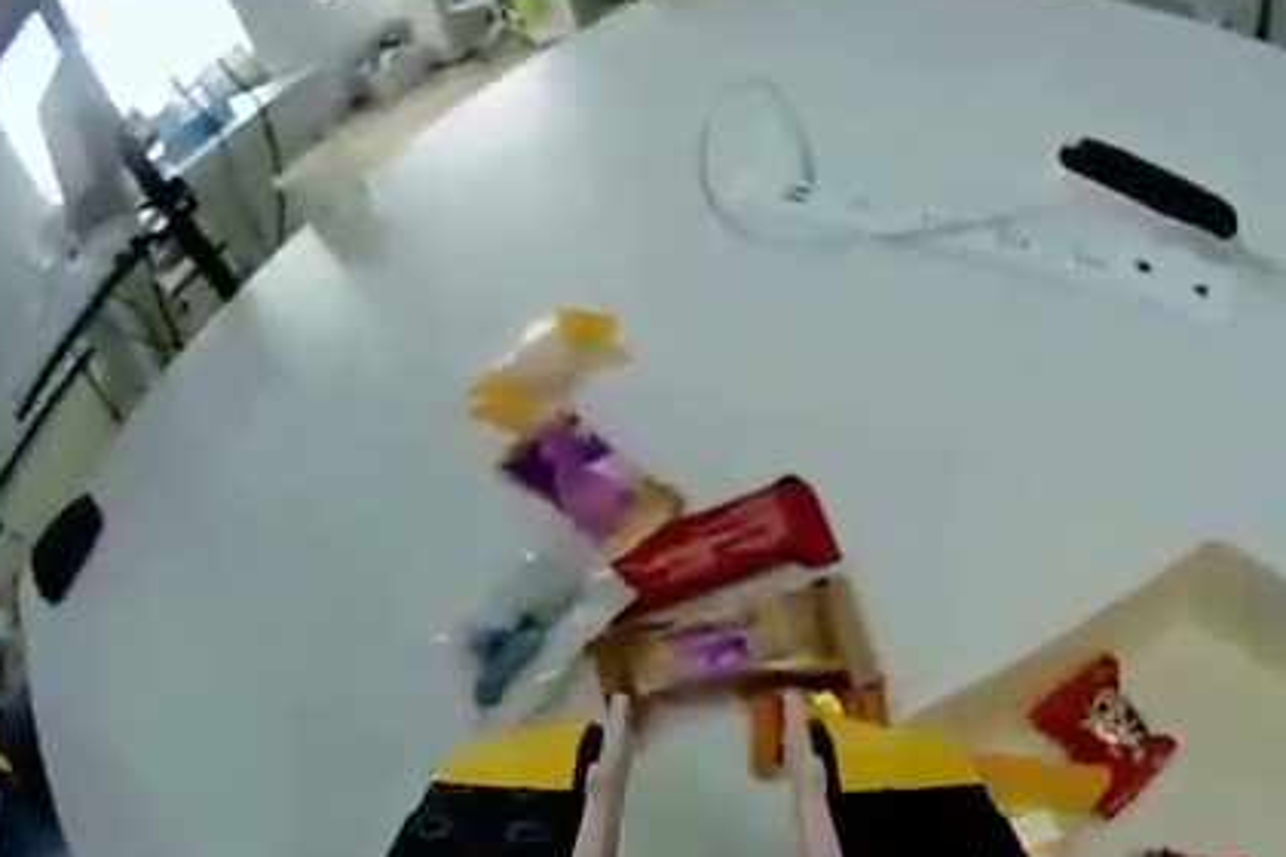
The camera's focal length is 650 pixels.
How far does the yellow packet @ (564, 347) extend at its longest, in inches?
Maybe 3.2 inches.
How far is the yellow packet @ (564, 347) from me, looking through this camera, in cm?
29.3 centimetres or so.
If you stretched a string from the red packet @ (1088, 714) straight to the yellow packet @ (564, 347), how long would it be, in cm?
Somewhere around 25.5 centimetres.
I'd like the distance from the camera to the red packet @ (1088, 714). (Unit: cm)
I'd say 15.0 centimetres.
